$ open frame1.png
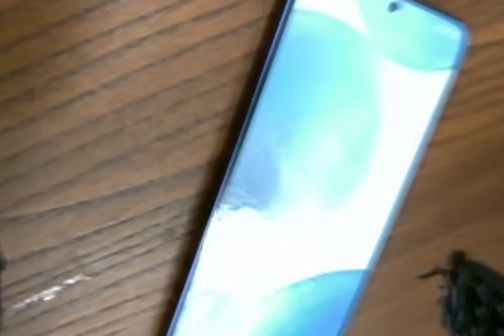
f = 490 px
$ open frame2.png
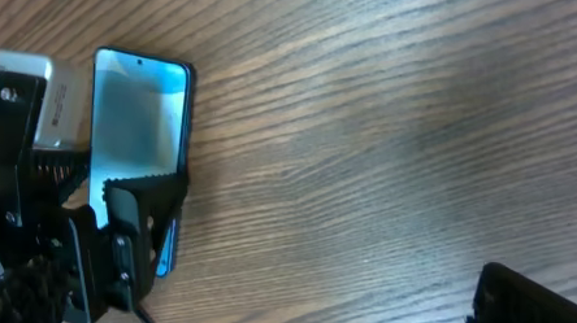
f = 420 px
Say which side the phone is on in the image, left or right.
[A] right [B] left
B
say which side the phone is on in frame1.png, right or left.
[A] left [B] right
B
